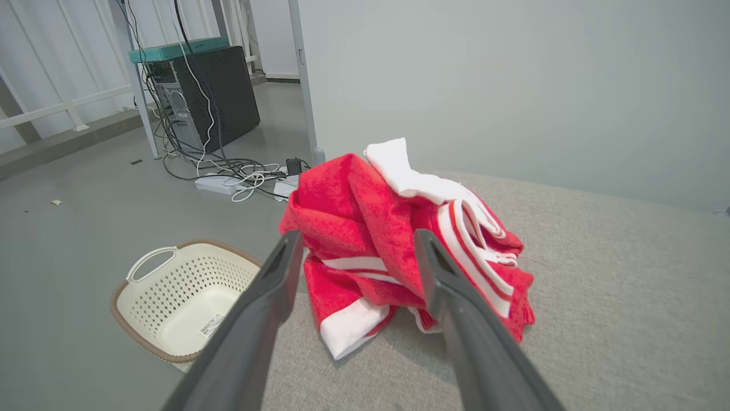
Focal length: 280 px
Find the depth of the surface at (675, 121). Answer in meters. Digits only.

0.482

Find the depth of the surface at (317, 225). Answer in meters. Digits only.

0.207

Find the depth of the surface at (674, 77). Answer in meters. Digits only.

0.451

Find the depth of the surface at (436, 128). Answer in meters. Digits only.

0.677

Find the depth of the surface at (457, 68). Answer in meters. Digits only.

0.586

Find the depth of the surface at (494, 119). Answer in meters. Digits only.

0.612

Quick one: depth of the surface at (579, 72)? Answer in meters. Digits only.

0.505

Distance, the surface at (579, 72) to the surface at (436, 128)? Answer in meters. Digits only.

0.291

